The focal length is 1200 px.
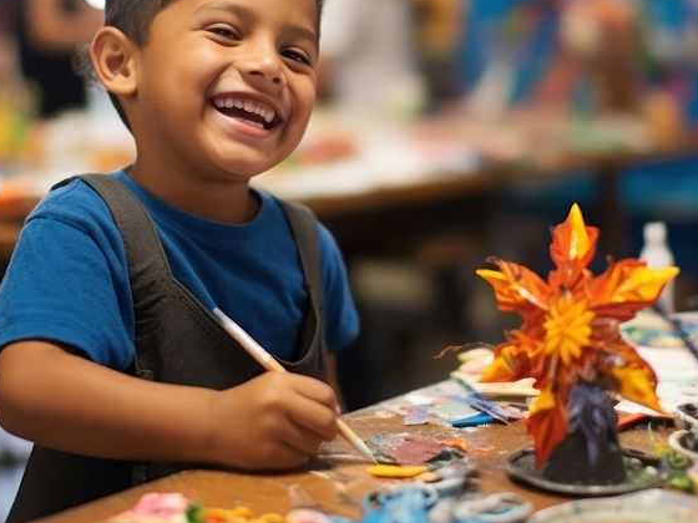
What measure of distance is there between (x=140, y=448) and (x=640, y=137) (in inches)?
161

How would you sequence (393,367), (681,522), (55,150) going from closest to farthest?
(681,522), (55,150), (393,367)

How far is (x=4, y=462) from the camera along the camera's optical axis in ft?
11.9

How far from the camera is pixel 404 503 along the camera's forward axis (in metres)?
1.04

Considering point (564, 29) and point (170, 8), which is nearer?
point (170, 8)

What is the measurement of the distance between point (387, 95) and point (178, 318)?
3.81m

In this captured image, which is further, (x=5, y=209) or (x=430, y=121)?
(x=430, y=121)

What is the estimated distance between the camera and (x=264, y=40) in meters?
1.35

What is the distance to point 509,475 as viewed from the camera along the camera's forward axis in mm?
1114

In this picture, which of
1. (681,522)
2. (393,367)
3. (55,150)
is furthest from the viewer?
(393,367)

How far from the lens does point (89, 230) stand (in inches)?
49.9

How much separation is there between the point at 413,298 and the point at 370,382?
0.85 m

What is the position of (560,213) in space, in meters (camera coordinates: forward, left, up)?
(6.38, -1.12, 0.26)

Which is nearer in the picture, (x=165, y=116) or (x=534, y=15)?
(x=165, y=116)

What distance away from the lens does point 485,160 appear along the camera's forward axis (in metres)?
3.94

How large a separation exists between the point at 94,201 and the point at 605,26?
15.8 ft

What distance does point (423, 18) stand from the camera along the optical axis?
7104 millimetres

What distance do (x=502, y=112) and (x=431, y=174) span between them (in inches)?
104

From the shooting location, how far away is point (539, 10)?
6344 mm

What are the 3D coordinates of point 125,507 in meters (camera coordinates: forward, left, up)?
(1.03, 0.19, -0.21)

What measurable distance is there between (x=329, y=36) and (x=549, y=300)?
12.8 feet

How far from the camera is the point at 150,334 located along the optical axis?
4.33 feet

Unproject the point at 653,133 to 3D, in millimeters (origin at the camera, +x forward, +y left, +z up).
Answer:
(5057, -1287, 540)
